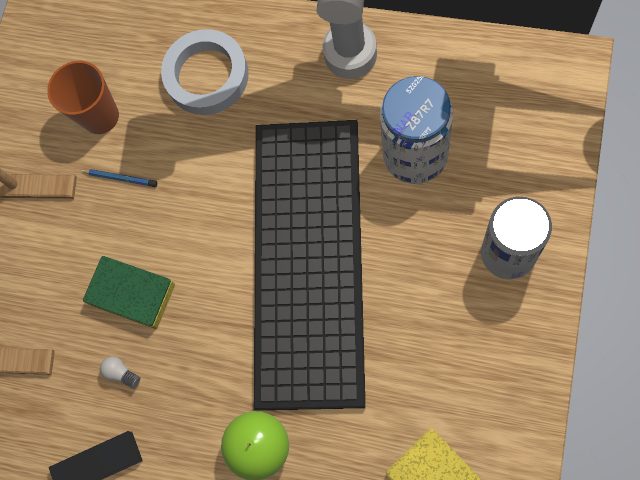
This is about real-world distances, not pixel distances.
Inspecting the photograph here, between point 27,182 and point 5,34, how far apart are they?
0.752 feet

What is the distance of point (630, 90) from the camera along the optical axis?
1.91 m

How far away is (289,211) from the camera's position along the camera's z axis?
106.5cm

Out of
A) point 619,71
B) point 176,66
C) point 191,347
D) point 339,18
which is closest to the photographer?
point 339,18

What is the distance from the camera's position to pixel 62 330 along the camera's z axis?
107.1cm

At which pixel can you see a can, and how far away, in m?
(515,237), 0.921 m

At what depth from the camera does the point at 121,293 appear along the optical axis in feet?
3.44

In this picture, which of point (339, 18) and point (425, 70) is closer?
point (339, 18)

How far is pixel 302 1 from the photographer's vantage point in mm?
1160

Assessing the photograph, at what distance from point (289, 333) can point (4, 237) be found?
396mm

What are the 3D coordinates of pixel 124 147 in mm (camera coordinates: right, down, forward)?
(-255, -120, 1129)

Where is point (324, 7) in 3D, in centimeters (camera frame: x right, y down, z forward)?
(0.5, -25.9, 96.5)

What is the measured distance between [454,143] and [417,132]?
16.1 cm

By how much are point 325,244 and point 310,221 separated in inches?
1.37

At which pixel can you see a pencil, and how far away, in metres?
(121, 177), 1.109 metres

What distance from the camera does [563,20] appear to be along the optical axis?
4.698 ft

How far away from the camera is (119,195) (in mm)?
1112

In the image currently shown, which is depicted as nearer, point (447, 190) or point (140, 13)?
point (447, 190)

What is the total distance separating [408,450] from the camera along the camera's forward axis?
0.96 meters
